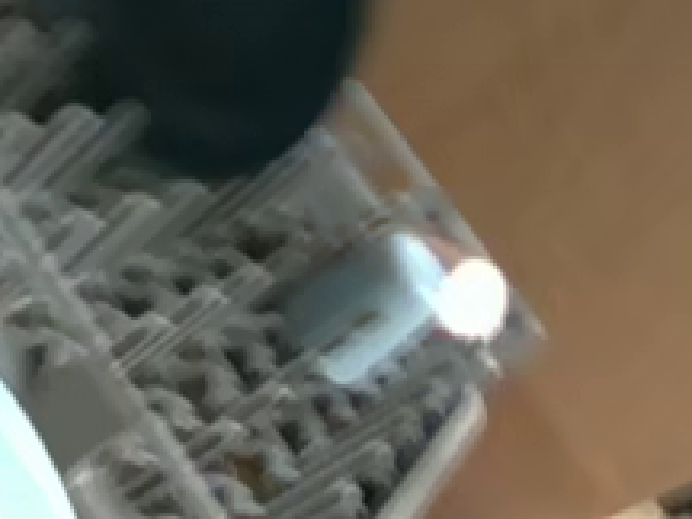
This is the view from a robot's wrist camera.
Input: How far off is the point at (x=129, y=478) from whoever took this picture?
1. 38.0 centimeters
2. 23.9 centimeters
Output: 1.
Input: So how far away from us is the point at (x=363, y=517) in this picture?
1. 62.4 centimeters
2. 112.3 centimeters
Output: 1.
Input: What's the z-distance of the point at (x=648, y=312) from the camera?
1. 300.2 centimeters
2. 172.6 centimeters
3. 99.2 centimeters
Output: 3.
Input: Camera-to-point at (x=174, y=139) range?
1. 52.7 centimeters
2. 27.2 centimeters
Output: 1.
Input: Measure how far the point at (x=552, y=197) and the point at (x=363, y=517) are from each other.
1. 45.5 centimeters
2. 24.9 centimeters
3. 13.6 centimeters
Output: 1.
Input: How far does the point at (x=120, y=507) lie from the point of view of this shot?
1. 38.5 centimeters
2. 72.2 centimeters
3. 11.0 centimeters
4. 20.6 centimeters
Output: 1.
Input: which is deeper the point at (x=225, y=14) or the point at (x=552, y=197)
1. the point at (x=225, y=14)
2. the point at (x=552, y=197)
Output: 2.
